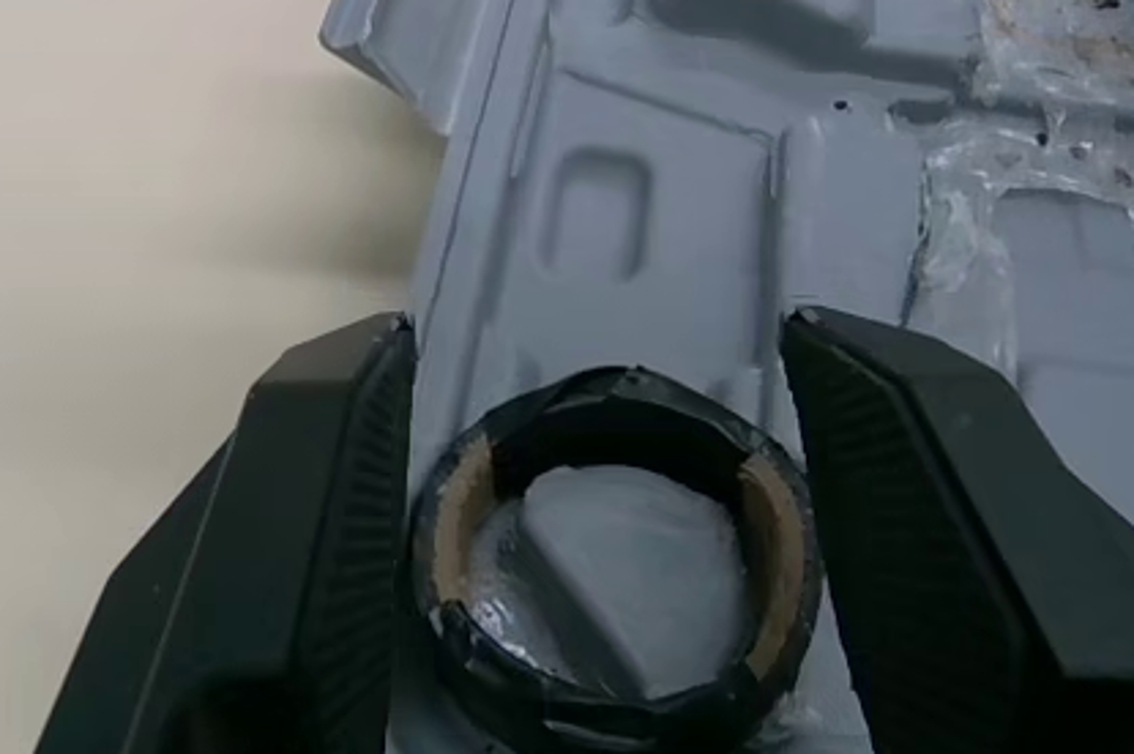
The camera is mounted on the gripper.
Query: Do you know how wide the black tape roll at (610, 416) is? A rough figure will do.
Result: approx. 4 cm
